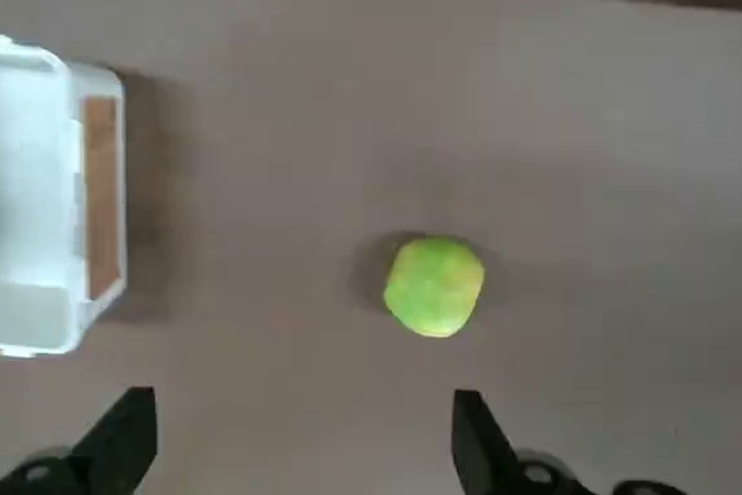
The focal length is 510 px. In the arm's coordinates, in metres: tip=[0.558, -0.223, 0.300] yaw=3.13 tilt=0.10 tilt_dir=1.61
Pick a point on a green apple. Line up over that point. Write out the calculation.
Green apple: at (435, 285)
Spot straight below the gripper: (328, 214)
Gap right in the picture ≈ 0.084 m
Gap up in the picture ≈ -0.044 m
Picture right, in the arm's axes = (cos(yaw), sin(yaw)) = (cos(3.13), sin(3.13)) = (-1.000, 0.012)
Picture up, in the arm's axes = (-sin(yaw), cos(yaw)) = (-0.012, -1.000)
Move = gap right * picture right + gap up * picture up = 0.084 * (-1.000, 0.012) + (-0.044) * (-0.012, -1.000) = (-0.083, 0.045) m
Goal = tip + move = (0.558, -0.223) + (-0.083, 0.045) = (0.475, -0.178) m
Length of the move = sqrt((-0.083)^2 + 0.045^2) = 0.094 m
Lined up before the move (within 0.02 m)? 0.094 >= 0.02, so no
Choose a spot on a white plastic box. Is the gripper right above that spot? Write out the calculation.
White plastic box: at (7, 192)
Spot straight below the gripper: (328, 214)
Gap right in the picture ≈ -0.290 m
Gap up in the picture ≈ 0.021 m
Picture right, in the arm's axes = (cos(yaw), sin(yaw)) = (cos(3.13), sin(3.13)) = (-1.000, 0.012)
Picture up, in the arm's axes = (-sin(yaw), cos(yaw)) = (-0.012, -1.000)
Move = gap right * picture right + gap up * picture up = -0.290 * (-1.000, 0.012) + 0.021 * (-0.012, -1.000) = (0.290, -0.024) m
Goal = tip + move = (0.558, -0.223) + (0.290, -0.024) = (0.848, -0.247) m
Length of the move = sqrt(0.290^2 + (-0.024)^2) = 0.291 m
Lined up (within 0.02 m)? 0.291 >= 0.02, so no
